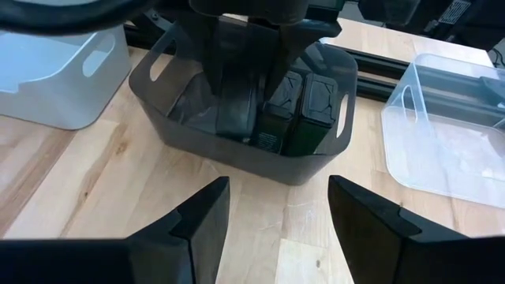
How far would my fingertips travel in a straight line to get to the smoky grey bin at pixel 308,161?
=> Close to 11.3 cm.
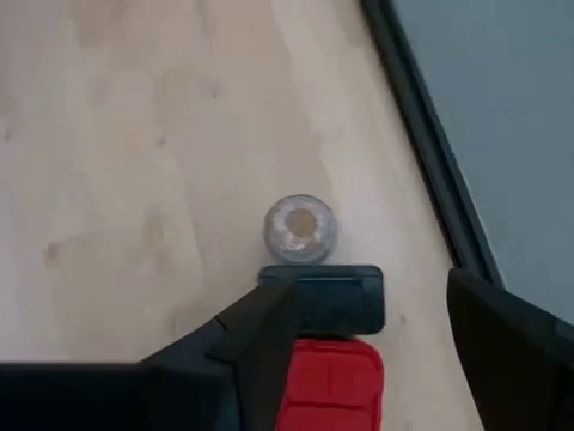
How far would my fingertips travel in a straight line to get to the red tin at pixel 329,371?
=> Close to 7.8 cm.
